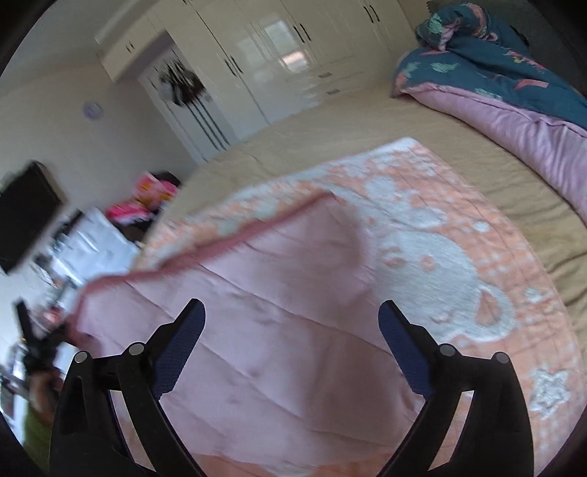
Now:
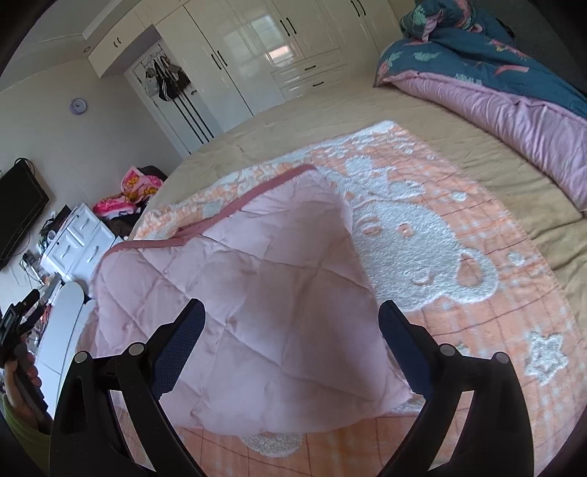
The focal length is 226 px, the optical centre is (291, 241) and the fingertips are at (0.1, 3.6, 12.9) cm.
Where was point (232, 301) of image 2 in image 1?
[250, 349]
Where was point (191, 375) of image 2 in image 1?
[214, 418]
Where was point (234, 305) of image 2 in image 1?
[253, 355]
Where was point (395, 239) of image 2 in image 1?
[417, 272]
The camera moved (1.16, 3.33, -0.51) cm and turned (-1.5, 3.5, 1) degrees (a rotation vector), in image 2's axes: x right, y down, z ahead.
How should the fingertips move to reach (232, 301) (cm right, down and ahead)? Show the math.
Match in image 1: (250, 349)
Lens distortion: too large to triangulate
Depth: about 19.4 cm
Right of the camera: about -5.4 cm
Down from the camera: about 5.4 cm
From the fingertips = (right, down, depth) - fingertips = (-5.4, 5.4, 19.4) - (0.1, 3.6, 12.9) = (-5.5, 1.8, 6.5) cm
Is that point where the fingertips would close? no
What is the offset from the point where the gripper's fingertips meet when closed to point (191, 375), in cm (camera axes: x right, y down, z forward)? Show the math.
Match in image 1: (214, 418)
Lens distortion: too large to triangulate
Depth: about 16.1 cm
Right of the camera: about -9.0 cm
Down from the camera: about 12.0 cm
From the fingertips = (right, down, depth) - fingertips = (-9.0, 12.0, 16.1) - (0.1, 3.6, 12.9) = (-9.1, 8.4, 3.2) cm
Is that point where the fingertips would close? no
